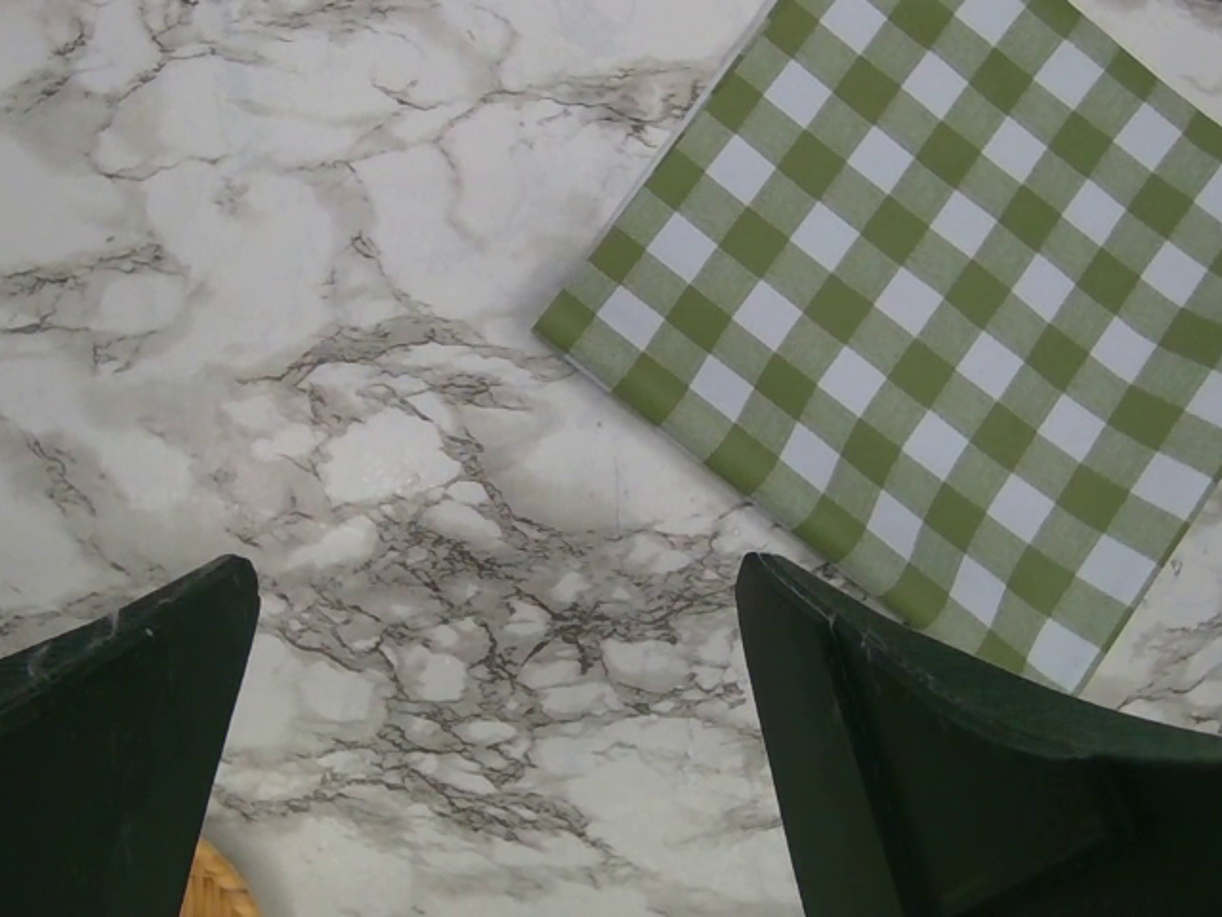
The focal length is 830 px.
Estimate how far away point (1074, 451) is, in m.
0.391
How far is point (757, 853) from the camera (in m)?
0.372
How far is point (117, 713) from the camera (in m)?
0.098
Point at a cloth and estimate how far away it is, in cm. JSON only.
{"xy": [957, 285], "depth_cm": 39.0}
